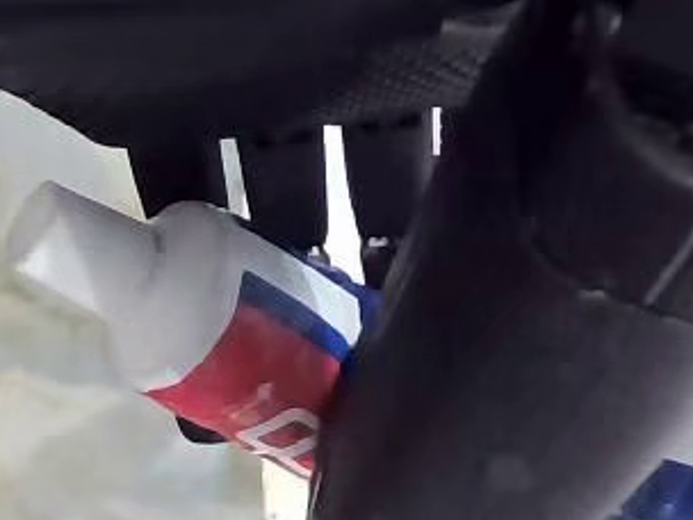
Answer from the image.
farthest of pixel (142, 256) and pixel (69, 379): pixel (69, 379)
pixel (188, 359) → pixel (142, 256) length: 0.6 inches
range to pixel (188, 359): 3.3 inches
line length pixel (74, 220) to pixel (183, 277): 0.6 inches
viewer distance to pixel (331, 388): 3.3 inches
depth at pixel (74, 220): 3.4 inches
